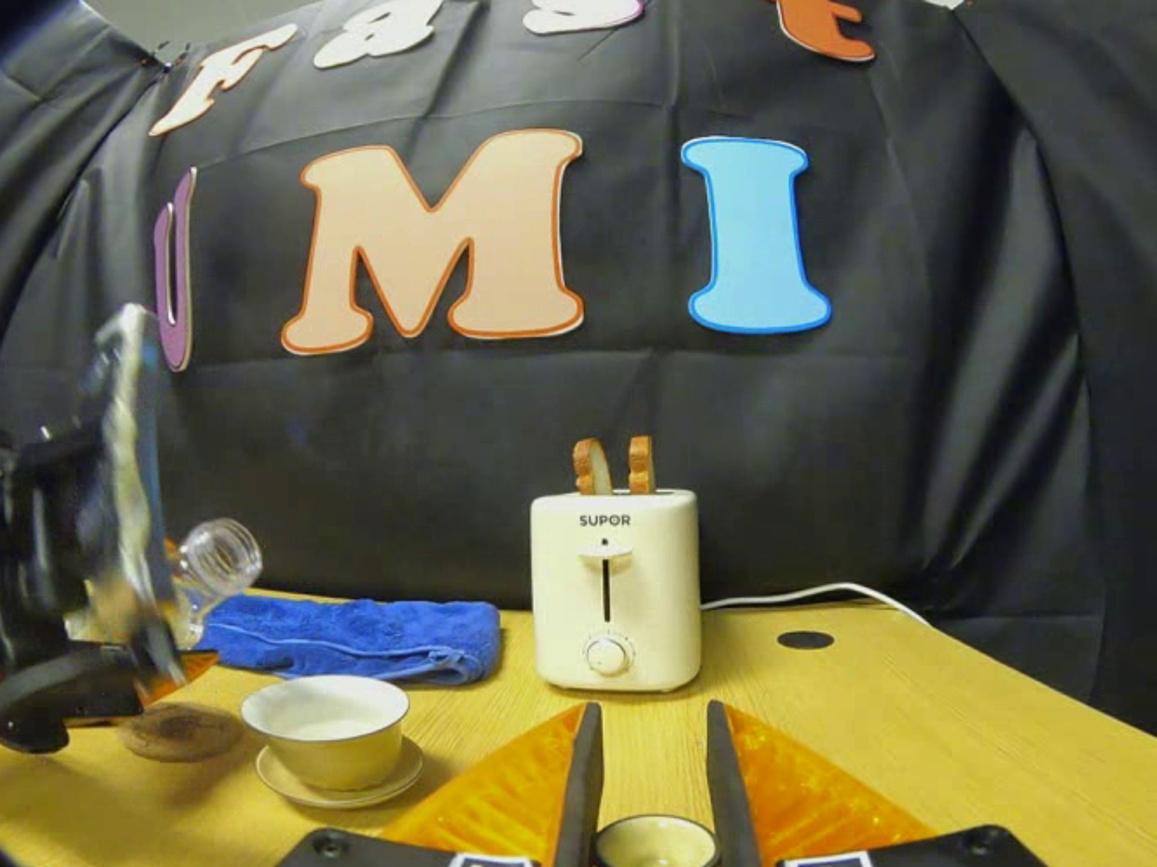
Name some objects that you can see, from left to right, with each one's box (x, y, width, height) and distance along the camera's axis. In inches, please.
- blue towel: [196, 594, 304, 91]; 16.2 in
- small ceramic cup: [241, 676, 169, 115]; 8.5 in
- orange letter: [281, 129, 303, 225]; 22.1 in
- white toaster: [530, 490, 172, 202]; 14.9 in
- blue letter: [681, 137, 149, 197]; 23.3 in

